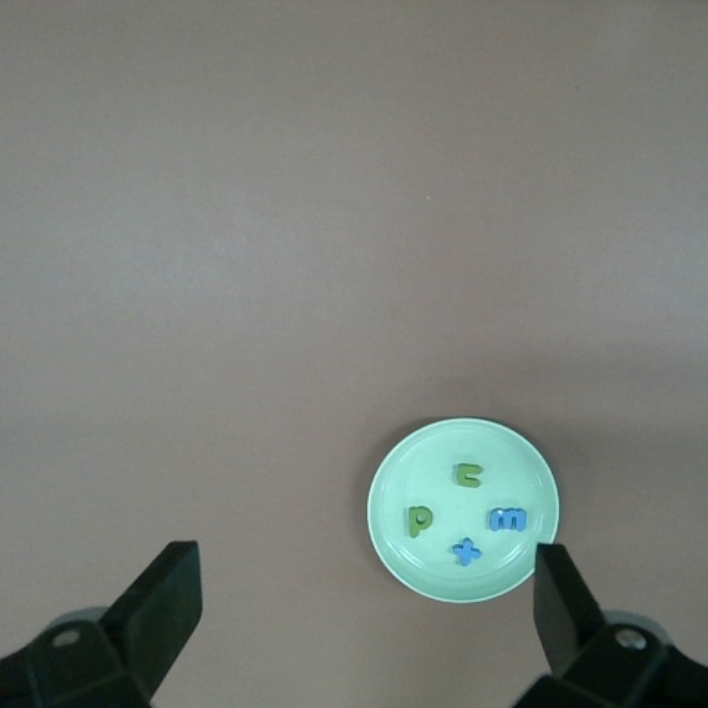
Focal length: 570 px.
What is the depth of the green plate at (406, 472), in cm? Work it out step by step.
Physical size ≈ 19.8 cm
Edge pixels: (410, 589), (511, 431)
Size in pixels = √((511 - 410)² + (589 - 431)²) = 188 px
Distance = focal length × physical size / size in pixels = 570 × 19.8 / 188 = 60.0 cm
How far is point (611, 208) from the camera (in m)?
0.594
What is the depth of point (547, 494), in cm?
60.2
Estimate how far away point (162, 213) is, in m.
0.583
